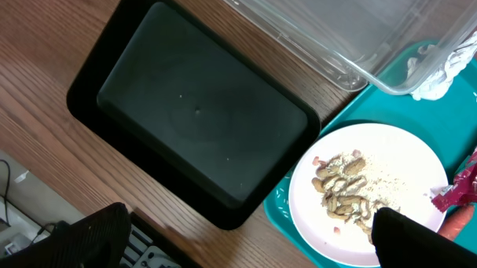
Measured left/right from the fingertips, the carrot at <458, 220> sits 25cm to the right.
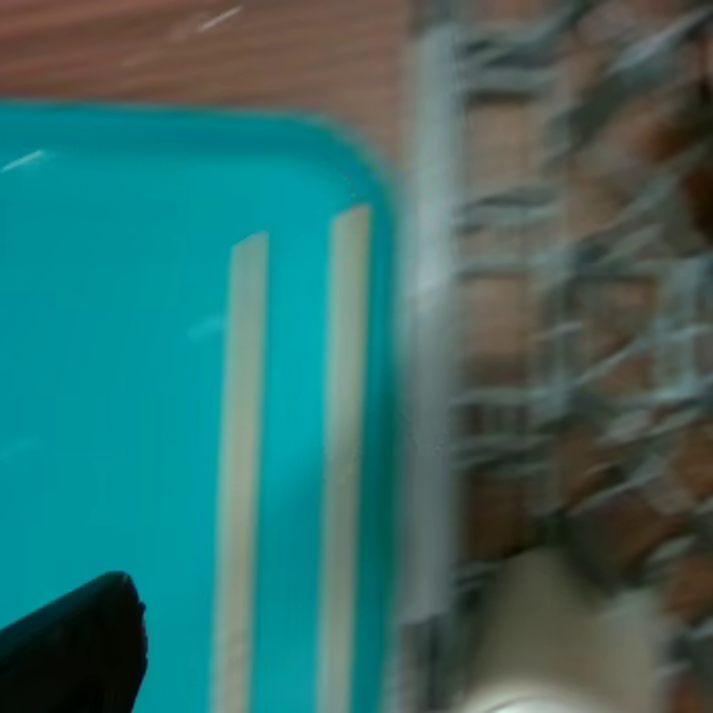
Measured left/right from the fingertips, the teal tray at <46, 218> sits 16cm to the left.
